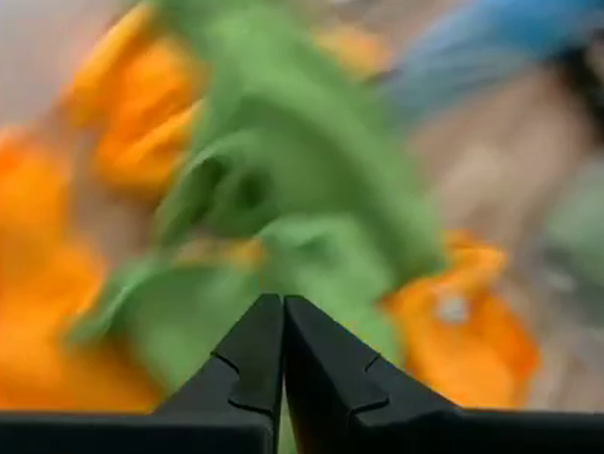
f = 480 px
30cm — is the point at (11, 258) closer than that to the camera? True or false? True
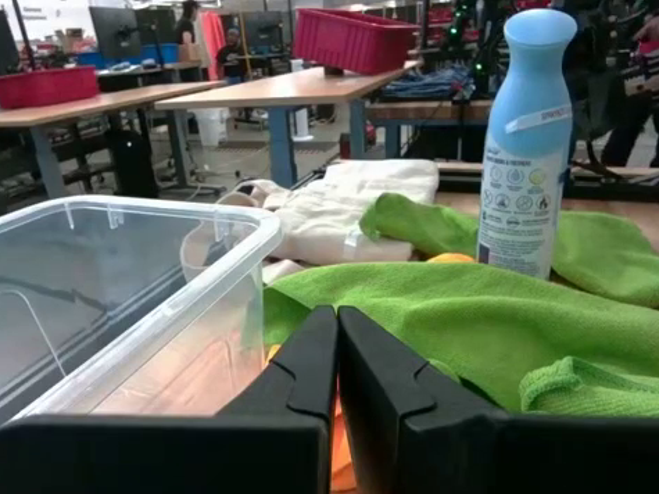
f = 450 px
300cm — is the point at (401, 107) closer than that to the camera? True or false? True
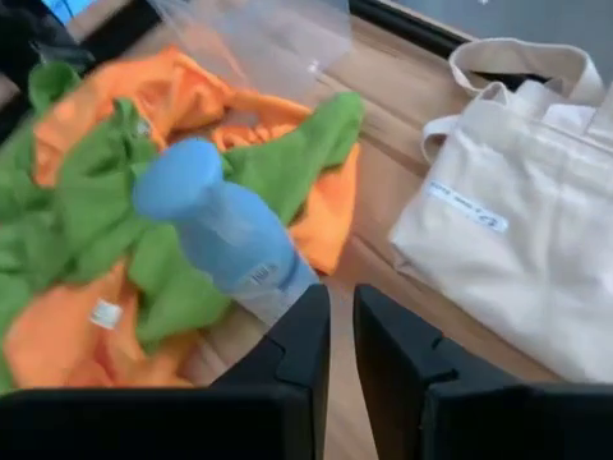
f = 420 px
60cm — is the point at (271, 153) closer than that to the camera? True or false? True
